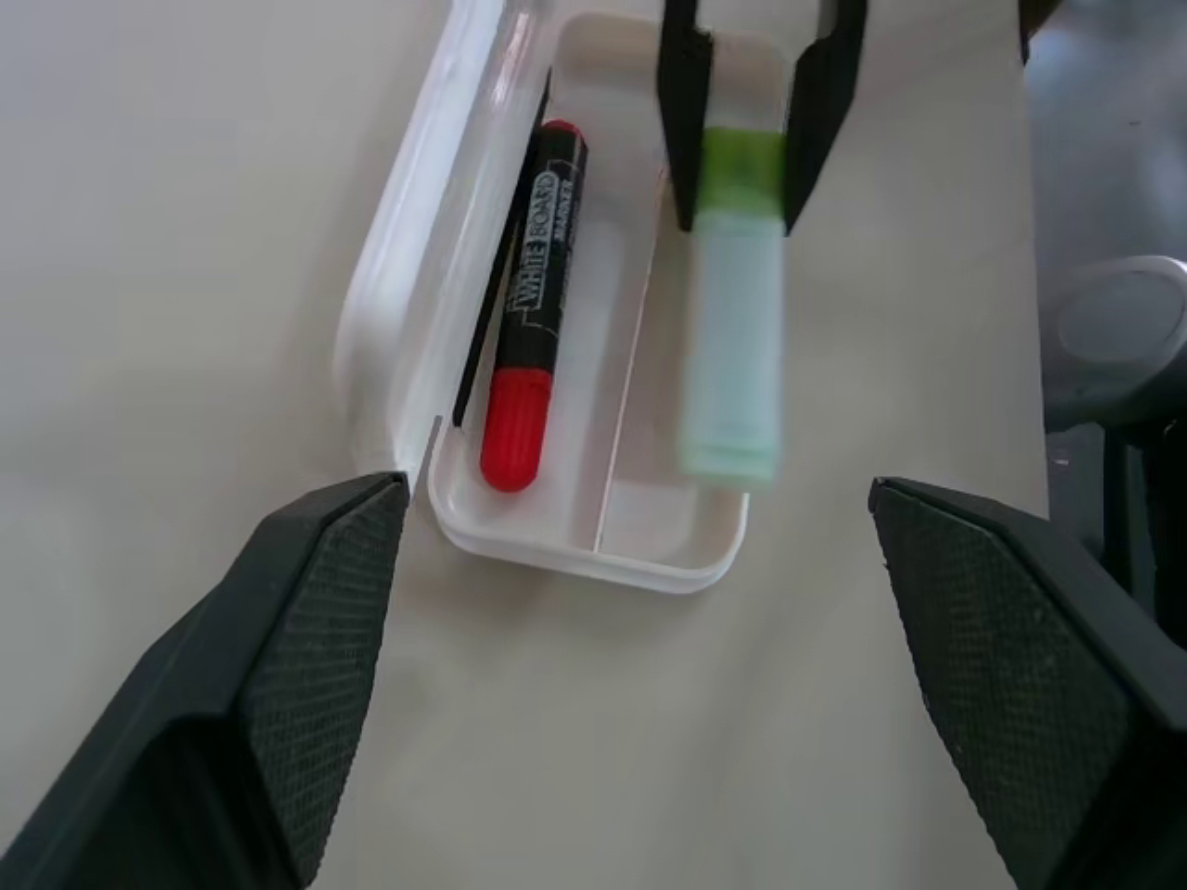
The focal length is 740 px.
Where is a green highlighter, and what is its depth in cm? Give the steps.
Pixel: (735, 236)
Endpoints: (727, 484), (748, 130)
Size in pixels = √((748 - 727)² + (484 - 130)²) = 355 px
Physical size ≈ 9.7 cm
Depth = focal length · physical size / size in pixels = 740 · 9.7 / 355 = 20.2 cm
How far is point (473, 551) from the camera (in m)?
0.205
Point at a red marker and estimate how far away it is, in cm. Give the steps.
Pixel: (533, 306)
Endpoints: (505, 302), (562, 311)
Size in pixels = √((562 - 505)² + (311 - 302)²) = 58 px
Physical size ≈ 1.7 cm
Depth = focal length · physical size / size in pixels = 740 · 1.7 / 58 = 21.7 cm
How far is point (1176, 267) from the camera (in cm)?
38.4
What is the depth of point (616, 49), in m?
0.264
